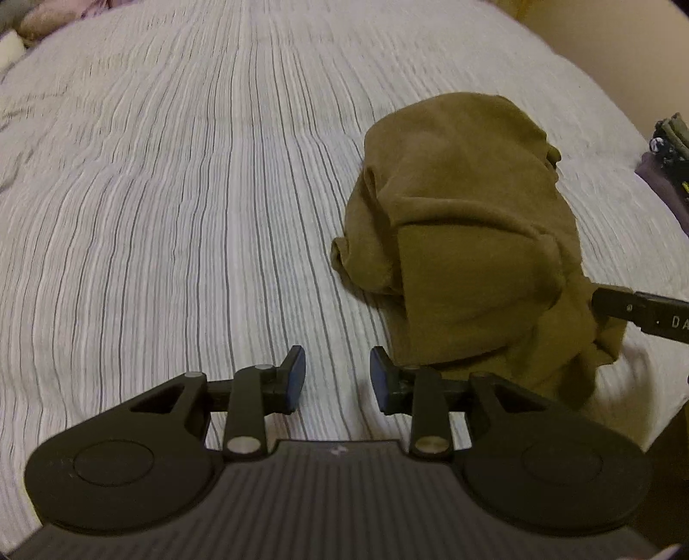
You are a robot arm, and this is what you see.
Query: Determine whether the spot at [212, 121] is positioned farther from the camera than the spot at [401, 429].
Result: Yes
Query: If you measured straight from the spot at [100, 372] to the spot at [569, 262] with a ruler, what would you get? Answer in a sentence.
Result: It's about 13.2 inches.
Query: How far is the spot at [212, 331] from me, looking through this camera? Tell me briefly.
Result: About 7.7 inches.
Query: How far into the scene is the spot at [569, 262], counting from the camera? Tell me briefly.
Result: Approximately 7.3 inches.
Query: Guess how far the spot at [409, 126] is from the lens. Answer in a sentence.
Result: Its depth is about 10.3 inches.
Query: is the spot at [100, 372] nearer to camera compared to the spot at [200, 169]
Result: Yes
